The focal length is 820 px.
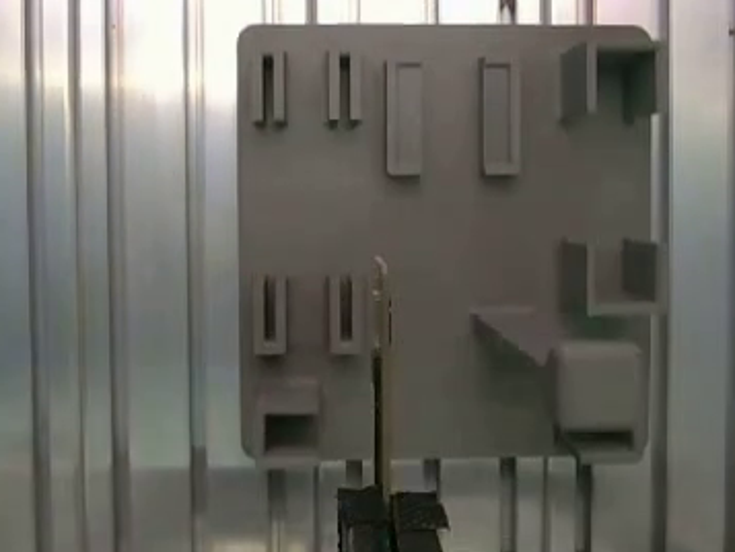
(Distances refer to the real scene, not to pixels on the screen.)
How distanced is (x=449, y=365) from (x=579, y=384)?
14.2 cm

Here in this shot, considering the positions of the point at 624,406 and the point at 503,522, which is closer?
the point at 624,406

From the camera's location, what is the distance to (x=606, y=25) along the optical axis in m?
0.41

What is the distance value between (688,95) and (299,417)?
0.839 ft

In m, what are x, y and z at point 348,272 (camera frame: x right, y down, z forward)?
(-0.009, -0.002, 0.407)

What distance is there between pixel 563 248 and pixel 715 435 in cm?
13.1

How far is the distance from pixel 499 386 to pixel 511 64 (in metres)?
0.16

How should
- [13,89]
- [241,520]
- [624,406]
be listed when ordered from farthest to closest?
1. [241,520]
2. [13,89]
3. [624,406]

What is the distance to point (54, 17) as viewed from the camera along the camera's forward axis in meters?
0.39

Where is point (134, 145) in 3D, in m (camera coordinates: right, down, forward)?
(-0.117, -0.066, 0.402)

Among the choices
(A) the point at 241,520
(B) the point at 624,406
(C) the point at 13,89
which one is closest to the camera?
(B) the point at 624,406

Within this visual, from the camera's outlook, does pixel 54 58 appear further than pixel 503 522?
No

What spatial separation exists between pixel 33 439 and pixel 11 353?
4.6cm

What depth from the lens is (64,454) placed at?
1.362 ft

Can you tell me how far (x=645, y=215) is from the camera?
417 millimetres

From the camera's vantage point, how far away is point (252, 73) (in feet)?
1.22

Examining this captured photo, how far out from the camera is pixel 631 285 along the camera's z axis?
407 mm

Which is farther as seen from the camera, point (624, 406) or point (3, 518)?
point (3, 518)

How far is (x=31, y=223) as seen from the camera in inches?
15.82

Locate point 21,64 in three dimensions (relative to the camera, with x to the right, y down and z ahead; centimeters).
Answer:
(-17.3, -10.5, 39.3)

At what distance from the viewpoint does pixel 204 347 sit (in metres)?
0.41

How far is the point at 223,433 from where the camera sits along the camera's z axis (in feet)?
1.38

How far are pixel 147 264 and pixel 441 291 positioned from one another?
0.15 meters
